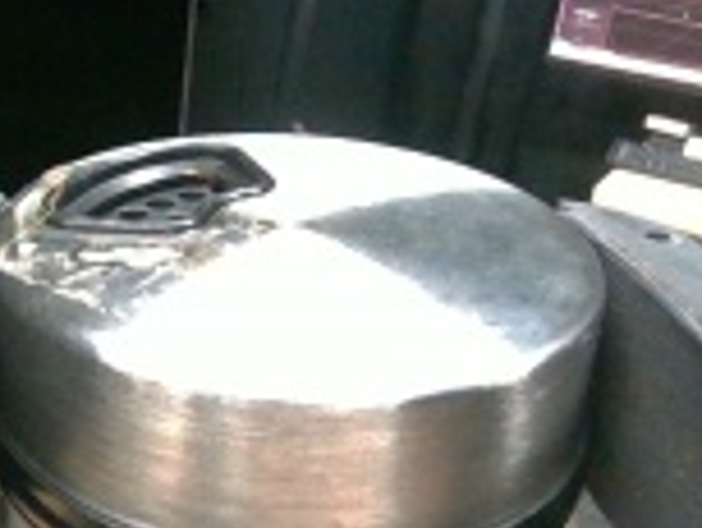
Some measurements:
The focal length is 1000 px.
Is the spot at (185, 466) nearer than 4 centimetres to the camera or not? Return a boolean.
false
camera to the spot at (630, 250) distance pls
roughly 9.6 centimetres
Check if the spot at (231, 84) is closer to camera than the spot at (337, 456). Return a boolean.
false
